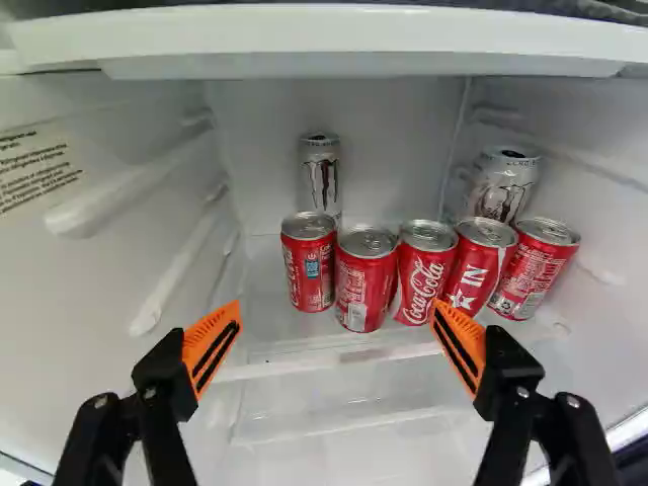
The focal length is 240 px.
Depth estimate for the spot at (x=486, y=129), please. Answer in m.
~0.336 m

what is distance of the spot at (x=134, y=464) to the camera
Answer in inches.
~6.0 in

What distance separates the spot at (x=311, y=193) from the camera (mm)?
~353 mm

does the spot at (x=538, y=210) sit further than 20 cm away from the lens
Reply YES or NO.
YES

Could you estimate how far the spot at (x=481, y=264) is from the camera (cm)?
~22.1 cm

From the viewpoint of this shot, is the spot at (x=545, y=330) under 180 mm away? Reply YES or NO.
NO

